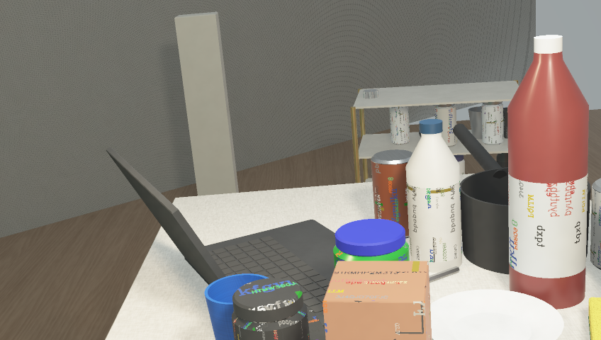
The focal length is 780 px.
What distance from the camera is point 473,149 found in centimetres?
119.7

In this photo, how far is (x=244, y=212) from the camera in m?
1.321

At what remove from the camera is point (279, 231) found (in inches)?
46.87

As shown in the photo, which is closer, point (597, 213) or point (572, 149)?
point (572, 149)

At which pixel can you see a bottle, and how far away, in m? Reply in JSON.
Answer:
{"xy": [434, 200], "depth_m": 0.999}

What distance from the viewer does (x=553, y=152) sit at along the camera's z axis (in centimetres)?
85.1

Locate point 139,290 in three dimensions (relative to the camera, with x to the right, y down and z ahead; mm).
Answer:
(-220, 164, 1057)

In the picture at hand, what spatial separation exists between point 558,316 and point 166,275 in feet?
1.750

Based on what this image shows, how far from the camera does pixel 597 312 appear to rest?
83.4 cm

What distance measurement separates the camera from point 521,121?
0.860 m

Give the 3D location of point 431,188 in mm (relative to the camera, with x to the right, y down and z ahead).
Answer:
(168, 24, 995)

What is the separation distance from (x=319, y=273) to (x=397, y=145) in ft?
5.041

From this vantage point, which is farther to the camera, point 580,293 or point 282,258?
point 282,258

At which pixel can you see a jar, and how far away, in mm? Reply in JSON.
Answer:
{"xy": [270, 311], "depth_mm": 658}

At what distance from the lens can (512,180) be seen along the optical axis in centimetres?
89.5

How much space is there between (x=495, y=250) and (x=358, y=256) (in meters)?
0.274

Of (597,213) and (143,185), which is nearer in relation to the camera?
(143,185)

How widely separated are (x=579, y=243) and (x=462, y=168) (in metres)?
1.595

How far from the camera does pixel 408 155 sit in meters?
1.133
